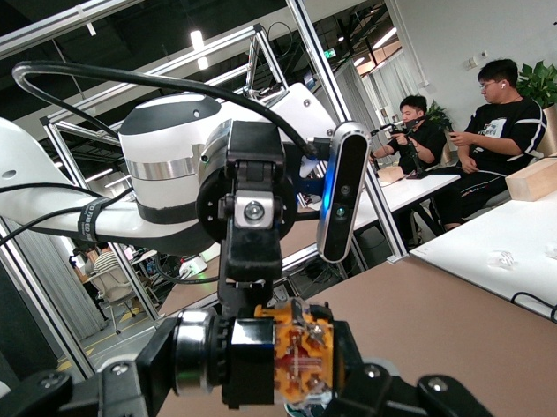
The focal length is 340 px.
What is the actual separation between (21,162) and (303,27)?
3.252ft

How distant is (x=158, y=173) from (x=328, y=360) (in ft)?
0.744

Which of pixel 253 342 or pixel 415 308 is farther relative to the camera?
pixel 415 308

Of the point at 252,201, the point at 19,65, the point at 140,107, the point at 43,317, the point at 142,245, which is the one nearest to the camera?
the point at 252,201

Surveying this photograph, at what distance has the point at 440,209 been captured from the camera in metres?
2.250

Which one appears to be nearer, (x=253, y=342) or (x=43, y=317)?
(x=253, y=342)

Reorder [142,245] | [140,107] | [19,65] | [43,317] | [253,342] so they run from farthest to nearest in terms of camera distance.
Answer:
[43,317]
[142,245]
[140,107]
[19,65]
[253,342]

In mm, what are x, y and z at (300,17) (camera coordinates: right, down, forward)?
(72, -623, 1107)

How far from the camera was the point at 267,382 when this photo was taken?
0.130m

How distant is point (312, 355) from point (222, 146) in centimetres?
14.5

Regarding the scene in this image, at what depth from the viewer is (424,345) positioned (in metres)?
0.762

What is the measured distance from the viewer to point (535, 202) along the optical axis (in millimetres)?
1190

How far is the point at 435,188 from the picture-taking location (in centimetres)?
206.7

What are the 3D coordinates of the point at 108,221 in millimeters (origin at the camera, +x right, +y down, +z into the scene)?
(-179, 14, 358)

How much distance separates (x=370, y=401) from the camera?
3.70 inches

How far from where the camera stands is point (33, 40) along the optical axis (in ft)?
3.599

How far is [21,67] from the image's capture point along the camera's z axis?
211 millimetres

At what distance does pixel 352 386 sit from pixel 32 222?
0.389m

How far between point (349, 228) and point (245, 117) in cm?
12.9

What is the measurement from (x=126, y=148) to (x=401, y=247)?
1.125m

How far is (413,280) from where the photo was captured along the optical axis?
1.051 meters

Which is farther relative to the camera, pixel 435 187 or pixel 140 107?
pixel 435 187

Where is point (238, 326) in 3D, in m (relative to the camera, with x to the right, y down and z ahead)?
(-0.016, 0.047, 0.136)
